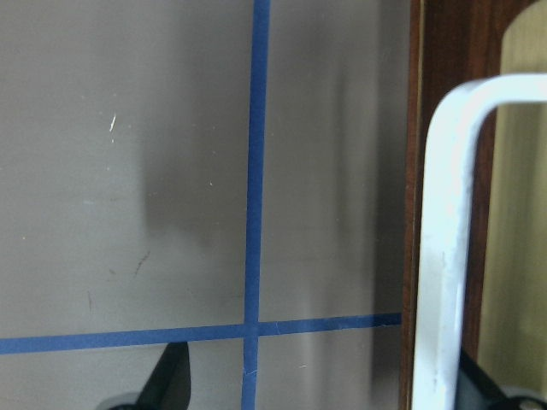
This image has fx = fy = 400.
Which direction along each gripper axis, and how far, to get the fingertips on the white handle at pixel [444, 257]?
Right by 44 mm, up by 43 mm and back by 23 mm

